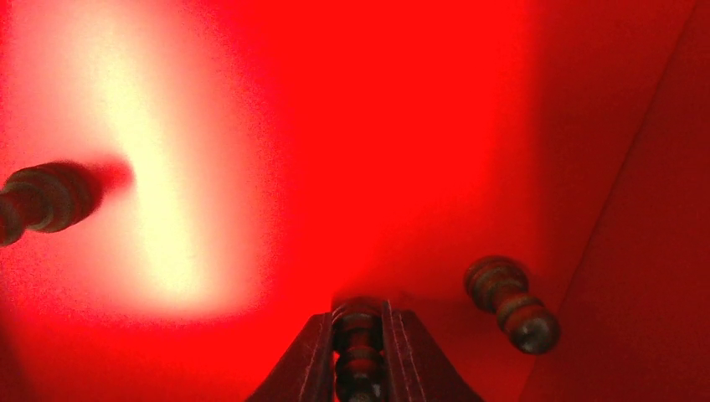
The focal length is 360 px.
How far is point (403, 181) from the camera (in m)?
0.09
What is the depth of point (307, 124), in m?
0.09
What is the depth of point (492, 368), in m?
0.11
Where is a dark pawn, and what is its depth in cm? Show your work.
Location: (494, 278)
Endpoints: (478, 260), (548, 350)
Span in pixels = √((548 - 478)² + (350 - 260)²) = 114 px
Real span ≈ 2.7 cm
Depth = focal length × real span / span in pixels = 360 × 2.7 / 114 = 8.5 cm
